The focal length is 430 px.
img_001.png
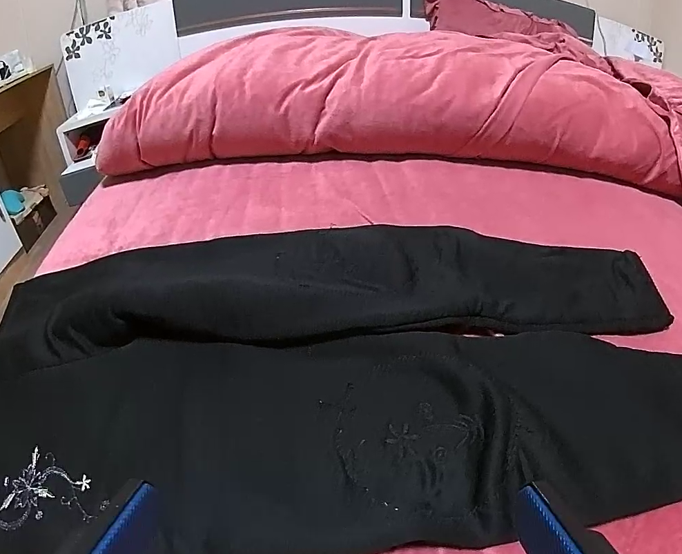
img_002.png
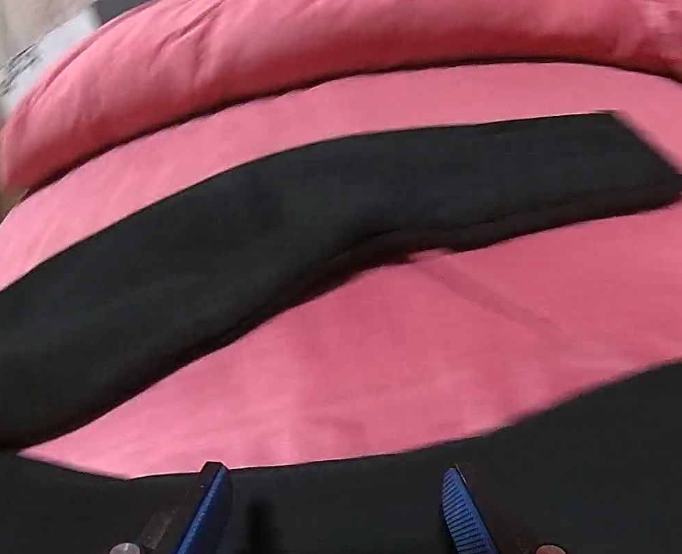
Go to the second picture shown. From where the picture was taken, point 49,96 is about 20.1 inches away.
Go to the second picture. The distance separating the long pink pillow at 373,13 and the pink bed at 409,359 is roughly 19.7 inches.
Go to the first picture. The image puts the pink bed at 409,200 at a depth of 23.1 inches.
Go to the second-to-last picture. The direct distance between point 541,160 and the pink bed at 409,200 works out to 11.9 inches.
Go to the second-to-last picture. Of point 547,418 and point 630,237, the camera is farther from point 630,237.
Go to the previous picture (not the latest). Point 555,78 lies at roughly 25.9 inches from the camera.
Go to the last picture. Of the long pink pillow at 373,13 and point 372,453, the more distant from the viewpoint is the long pink pillow at 373,13.
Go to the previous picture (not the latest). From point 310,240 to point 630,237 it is 18.6 inches.
